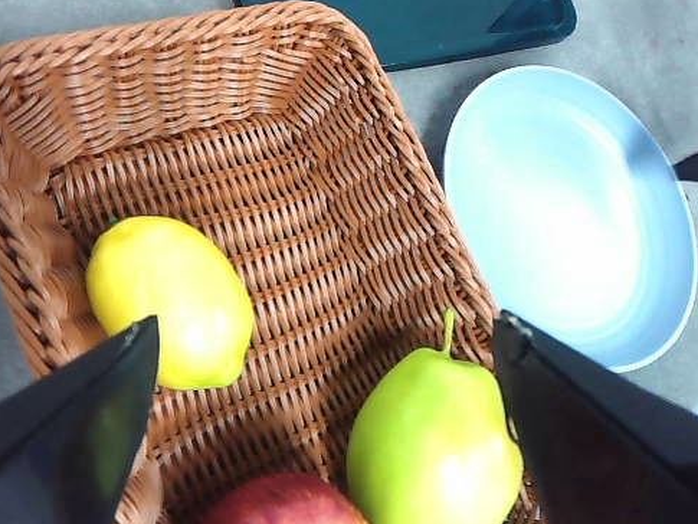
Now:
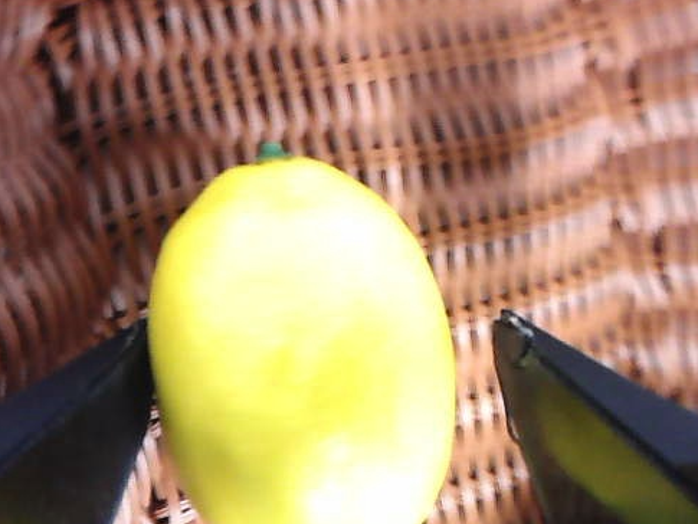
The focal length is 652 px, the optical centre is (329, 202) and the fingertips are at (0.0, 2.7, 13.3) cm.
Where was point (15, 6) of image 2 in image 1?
[38, 168]
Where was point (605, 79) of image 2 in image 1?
[317, 171]
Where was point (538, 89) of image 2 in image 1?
[288, 179]
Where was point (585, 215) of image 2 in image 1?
[325, 233]
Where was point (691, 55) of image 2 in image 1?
[344, 151]
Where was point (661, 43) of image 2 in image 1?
[332, 150]
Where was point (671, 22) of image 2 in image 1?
[333, 140]
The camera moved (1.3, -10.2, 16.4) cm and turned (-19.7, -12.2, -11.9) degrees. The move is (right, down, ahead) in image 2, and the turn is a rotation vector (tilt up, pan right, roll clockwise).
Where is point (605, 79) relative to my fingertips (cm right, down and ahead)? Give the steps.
Same point in image 1: (317, 171)
Lens distortion: small
With the camera's turn undone = (317, 171) rotated by (19.7, 12.2, 11.9) degrees = (495, -56)
Parallax in y = -56 − 79 = -135 px
Pixels from centre = -56 − 202 = -258 px
Depth = (focal length × move down − pixels from centre × move ahead) / parallax = (652 × (-10.2) − (-258) × 16.4) / (-135) = (-6650.4 − (-4231.2)) / (-135) = -2419.2 / (-135) = 17.9 cm
Right of the camera = (x − centre x) × depth / focal length = (605 − 329) × 17.9 / 652 = 7.6 cm
Down from the camera = (y − centre y) × depth / focal length = (79 − 202) × 17.9 / 652 = -3.4 cm
Offset = (right, down, depth) − fingertips = (7.6, -3.4, 17.9) − (0.0, 2.7, 13.3) = (7.6, -6.1, 4.6) cm
If I closed now, would that point be between the fingertips? no
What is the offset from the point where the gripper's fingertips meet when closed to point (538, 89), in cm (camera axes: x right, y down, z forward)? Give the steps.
Same point in image 1: (288, 179)
Lens distortion: small
With the camera's turn undone = (288, 179) rotated by (19.7, 12.2, 11.9) degrees = (461, -52)
Parallax in y = -52 − 89 = -141 px
Pixels from centre = -52 − 202 = -254 px
Depth = (focal length × move down − pixels from centre × move ahead) / parallax = (652 × (-10.2) − (-254) × 16.4) / (-141) = (-6650.4 − (-4165.6)) / (-141) = -2484.8 / (-141) = 17.6 cm
Right of the camera = (x − centre x) × depth / focal length = (538 − 329) × 17.6 / 652 = 5.6 cm
Down from the camera = (y − centre y) × depth / focal length = (89 − 202) × 17.6 / 652 = -3.1 cm
Offset = (right, down, depth) − fingertips = (5.6, -3.1, 17.6) − (0.0, 2.7, 13.3) = (5.6, -5.8, 4.3) cm
If I closed now, would that point be between the fingertips? no
